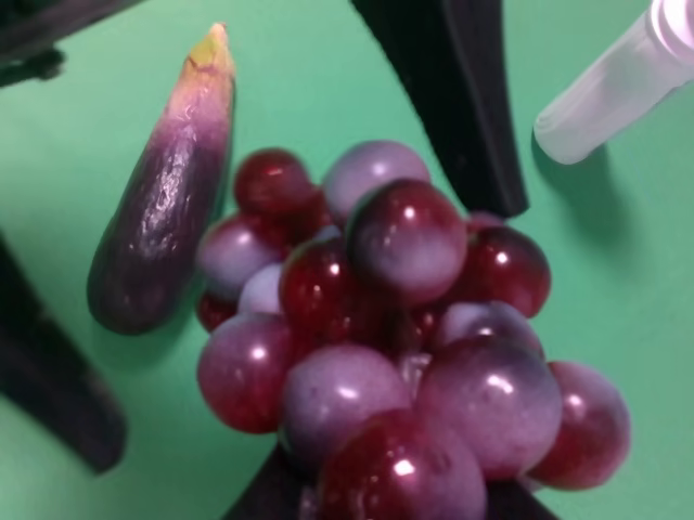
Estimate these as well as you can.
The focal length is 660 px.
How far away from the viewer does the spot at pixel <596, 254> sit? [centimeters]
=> It's roughly 39.4 centimeters from the lens.
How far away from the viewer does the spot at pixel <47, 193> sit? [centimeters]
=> It's roughly 33.7 centimeters from the lens.
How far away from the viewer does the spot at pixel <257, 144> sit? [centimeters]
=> It's roughly 36.7 centimeters from the lens.
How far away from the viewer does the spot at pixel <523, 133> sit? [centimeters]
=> It's roughly 40.1 centimeters from the lens.
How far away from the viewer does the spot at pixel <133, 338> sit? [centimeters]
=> It's roughly 33.0 centimeters from the lens.
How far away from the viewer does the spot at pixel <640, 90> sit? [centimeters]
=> It's roughly 31.0 centimeters from the lens.
